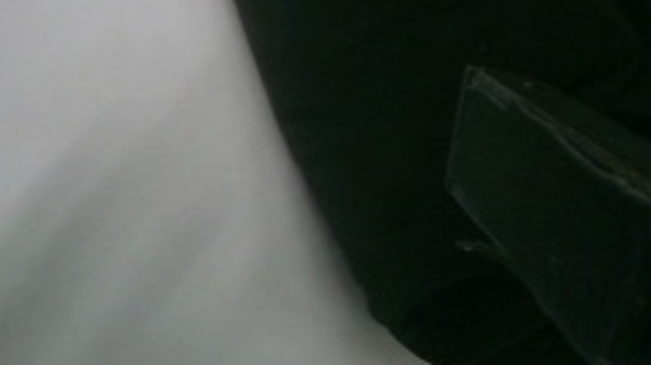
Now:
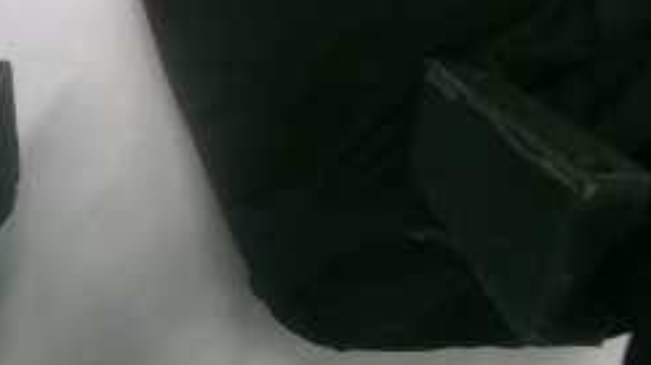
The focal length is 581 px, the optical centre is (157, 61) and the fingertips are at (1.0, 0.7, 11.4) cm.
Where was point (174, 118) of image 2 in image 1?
[285, 160]
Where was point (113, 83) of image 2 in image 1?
[220, 131]
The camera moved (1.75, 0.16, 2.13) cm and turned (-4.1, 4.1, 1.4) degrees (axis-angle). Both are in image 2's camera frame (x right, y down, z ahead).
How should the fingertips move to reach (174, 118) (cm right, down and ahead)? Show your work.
Same point in image 1: (285, 160)
Lens distortion: small
Corrected for the turn = (285, 160) rotated by (4.1, -4.1, -1.4) degrees = (243, 114)
Parallax in x = 243 − 174 = 69 px
Pixels from centre = 243 − 157 = 86 px
Depth = (focal length × move right − pixels from centre × move ahead) / parallax = (581 × 1.75 − 86 × 2.13) / 69 = (1016.75 − 183.18) / 69 = 833.57 / 69 = 12.1 cm
Right of the camera = (x − centre x) × depth / focal length = (174 − 157) × 12.1 / 581 = 0.4 cm
Down from the camera = (y − centre y) × depth / focal length = (118 − 61) × 12.1 / 581 = 1.2 cm
From the fingertips = (right, down, depth) − fingertips = (0.4, 1.2, 12.1) − (1.0, 0.7, 11.4) = (-0.6, 0.5, 0.7) cm
Between the fingers? maybe
